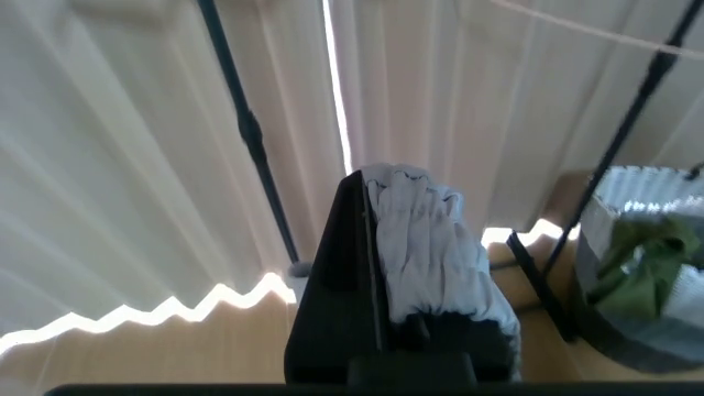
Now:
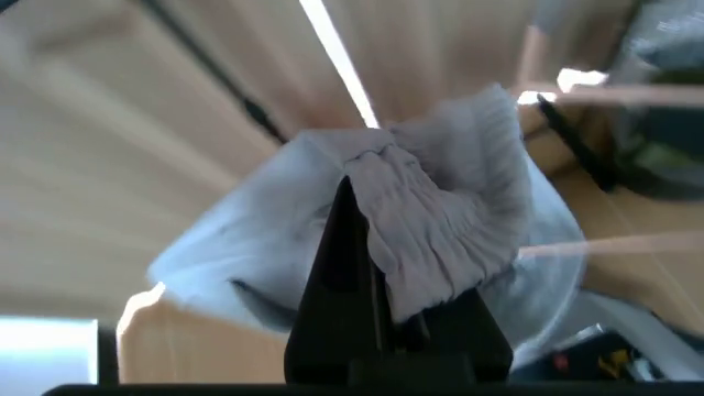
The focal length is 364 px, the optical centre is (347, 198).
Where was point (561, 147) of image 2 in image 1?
[526, 285]
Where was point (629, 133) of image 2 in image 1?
[598, 273]
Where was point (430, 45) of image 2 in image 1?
[428, 144]
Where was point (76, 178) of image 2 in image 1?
[27, 153]
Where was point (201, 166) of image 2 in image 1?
[169, 188]
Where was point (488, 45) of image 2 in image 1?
[478, 164]
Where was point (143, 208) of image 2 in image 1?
[84, 215]
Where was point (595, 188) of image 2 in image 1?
[556, 334]
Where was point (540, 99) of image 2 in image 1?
[513, 235]
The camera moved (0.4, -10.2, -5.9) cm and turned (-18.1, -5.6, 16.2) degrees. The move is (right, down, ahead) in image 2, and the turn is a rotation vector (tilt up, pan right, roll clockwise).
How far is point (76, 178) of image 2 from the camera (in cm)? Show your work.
Match in image 1: (27, 153)
Lens distortion: small
Without the rotation = (27, 153) rotated by (18.1, 5.6, -16.2) degrees = (56, 126)
Disparity in y = 126 − 178 = -52 px
Pixels from centre = 126 − 198 = -72 px
Depth = (focal length × move down − pixels from centre × move ahead) ÷ disparity = (364 × (-10.2) − (-72) × (-5.9)) ÷ (-52) = (-3712.8 − 424.8) ÷ (-52) = -4137.6 ÷ (-52) = 79.6 cm
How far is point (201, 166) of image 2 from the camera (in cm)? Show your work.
Match in image 1: (169, 188)
Lens distortion: small
Without the rotation = (169, 188) rotated by (18.1, 5.6, -16.2) degrees = (193, 119)
Disparity in y = 119 − 166 = -47 px
Pixels from centre = 119 − 198 = -79 px
Depth = (focal length × move down − pixels from centre × move ahead) ÷ disparity = (364 × (-10.2) − (-79) × (-5.9)) ÷ (-47) = (-3712.8 − 466.1) ÷ (-47) = -4178.9 ÷ (-47) = 88.9 cm
